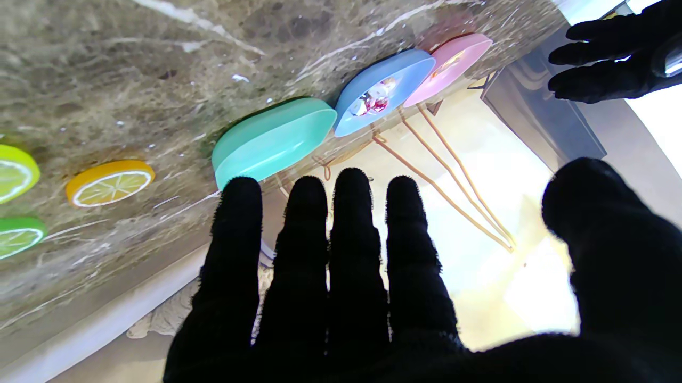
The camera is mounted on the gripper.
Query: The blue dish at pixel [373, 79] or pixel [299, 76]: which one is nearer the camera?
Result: Pixel [299, 76] is closest.
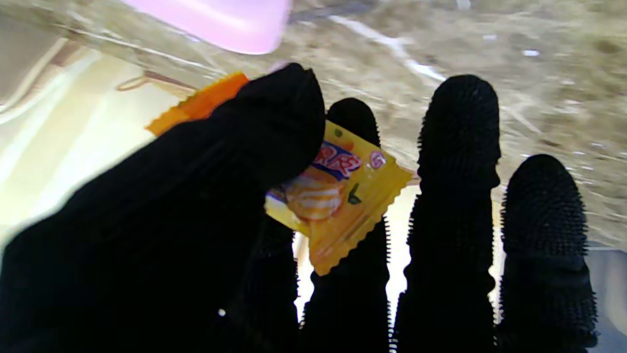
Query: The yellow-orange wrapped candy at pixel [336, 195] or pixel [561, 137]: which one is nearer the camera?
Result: The yellow-orange wrapped candy at pixel [336, 195] is closest.
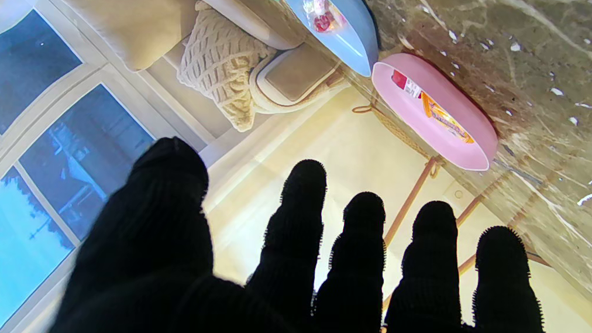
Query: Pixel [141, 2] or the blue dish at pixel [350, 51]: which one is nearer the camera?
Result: The blue dish at pixel [350, 51] is closest.
